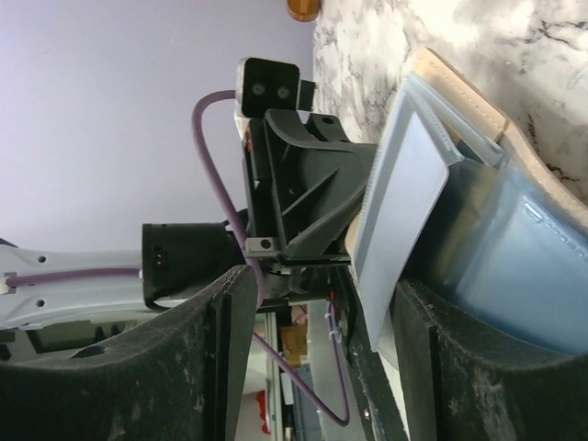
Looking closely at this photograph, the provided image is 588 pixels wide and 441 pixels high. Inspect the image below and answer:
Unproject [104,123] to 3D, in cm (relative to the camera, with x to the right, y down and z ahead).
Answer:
(-30.4, -15.7, 67.6)

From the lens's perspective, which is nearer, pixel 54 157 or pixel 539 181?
pixel 539 181

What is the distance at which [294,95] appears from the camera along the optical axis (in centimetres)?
29.6

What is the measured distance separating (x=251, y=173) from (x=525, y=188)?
18.2cm

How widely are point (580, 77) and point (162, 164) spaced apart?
69.2cm

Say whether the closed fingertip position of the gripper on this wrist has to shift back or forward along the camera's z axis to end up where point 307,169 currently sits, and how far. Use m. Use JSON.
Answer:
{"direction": "forward", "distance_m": 0.079}

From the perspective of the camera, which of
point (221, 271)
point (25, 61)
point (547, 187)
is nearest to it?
point (547, 187)

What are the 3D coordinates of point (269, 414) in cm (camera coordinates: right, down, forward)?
(-13.6, 111.9, 230.7)

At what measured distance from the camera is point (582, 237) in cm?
8.4

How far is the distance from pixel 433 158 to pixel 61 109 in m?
0.698

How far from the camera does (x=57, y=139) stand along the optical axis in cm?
68.2

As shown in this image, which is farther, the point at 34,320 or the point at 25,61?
the point at 25,61

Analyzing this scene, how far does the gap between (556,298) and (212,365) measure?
0.274 feet

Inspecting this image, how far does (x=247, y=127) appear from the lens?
26.7cm

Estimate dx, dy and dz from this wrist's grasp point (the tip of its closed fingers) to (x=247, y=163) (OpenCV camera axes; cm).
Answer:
(-3.9, -5.7, 11.3)

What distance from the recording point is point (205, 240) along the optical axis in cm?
29.2

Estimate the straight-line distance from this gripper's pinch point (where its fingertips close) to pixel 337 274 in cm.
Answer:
33.5

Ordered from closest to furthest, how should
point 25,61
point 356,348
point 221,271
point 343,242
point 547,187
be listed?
point 547,187 → point 343,242 → point 221,271 → point 356,348 → point 25,61

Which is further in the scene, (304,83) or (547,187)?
(304,83)

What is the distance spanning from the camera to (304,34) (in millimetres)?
627

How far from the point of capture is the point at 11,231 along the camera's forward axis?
76.7cm

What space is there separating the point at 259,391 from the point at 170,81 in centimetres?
236.1

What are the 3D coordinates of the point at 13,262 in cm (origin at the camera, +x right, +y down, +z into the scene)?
(-21.5, 3.2, 32.8)

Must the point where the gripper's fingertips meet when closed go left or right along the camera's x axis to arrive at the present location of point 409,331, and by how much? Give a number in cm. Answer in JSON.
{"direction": "right", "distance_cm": 2.0}

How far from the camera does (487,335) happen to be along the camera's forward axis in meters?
0.076

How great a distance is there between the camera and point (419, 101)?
12.3 cm

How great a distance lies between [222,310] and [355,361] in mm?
360
